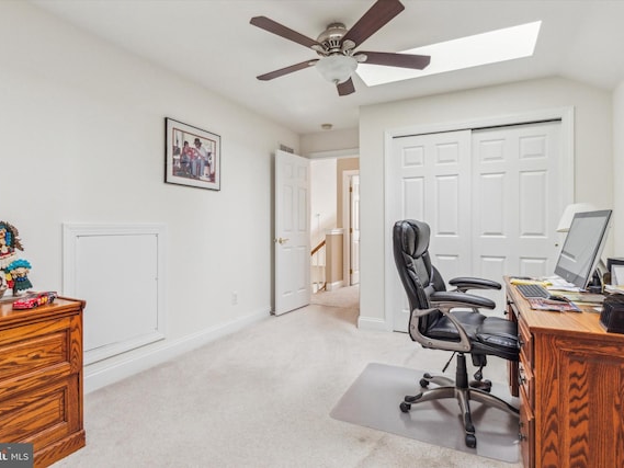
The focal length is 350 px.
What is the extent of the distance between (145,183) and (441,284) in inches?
92.6

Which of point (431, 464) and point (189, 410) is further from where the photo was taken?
point (189, 410)

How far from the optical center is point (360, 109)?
3.79 metres

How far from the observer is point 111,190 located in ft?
8.20

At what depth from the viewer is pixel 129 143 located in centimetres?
262

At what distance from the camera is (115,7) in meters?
2.07

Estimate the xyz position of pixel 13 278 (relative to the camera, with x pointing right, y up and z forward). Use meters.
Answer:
(-1.52, -0.23, 1.76)

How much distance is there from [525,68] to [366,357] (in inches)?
107

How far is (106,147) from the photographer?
246cm

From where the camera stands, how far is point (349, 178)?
21.6 feet

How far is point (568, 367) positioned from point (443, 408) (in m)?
1.09

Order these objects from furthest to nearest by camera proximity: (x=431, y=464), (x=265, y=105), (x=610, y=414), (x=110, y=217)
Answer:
(x=265, y=105) > (x=110, y=217) > (x=431, y=464) > (x=610, y=414)

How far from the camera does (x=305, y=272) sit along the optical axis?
4816 millimetres

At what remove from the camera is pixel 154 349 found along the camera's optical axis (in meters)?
2.80

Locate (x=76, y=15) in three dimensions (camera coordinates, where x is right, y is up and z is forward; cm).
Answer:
(-146, 135, 215)

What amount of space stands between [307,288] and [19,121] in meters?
3.60

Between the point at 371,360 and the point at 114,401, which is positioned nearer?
the point at 114,401

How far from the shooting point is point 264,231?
423cm

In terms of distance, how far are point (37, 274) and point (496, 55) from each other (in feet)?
11.8

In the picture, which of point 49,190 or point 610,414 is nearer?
point 610,414

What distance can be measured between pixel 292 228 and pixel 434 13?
9.42ft

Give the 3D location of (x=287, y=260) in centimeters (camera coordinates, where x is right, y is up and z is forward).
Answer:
(-31, -33, 444)

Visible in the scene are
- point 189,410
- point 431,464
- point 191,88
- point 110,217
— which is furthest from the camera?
point 191,88
